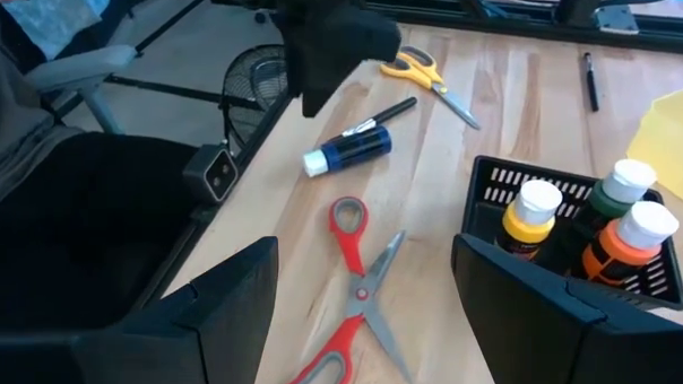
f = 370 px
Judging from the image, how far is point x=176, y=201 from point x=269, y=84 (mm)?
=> 718
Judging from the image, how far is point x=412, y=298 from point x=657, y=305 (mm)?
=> 172
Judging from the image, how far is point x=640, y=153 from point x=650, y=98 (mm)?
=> 139
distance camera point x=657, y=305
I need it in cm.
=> 25.6
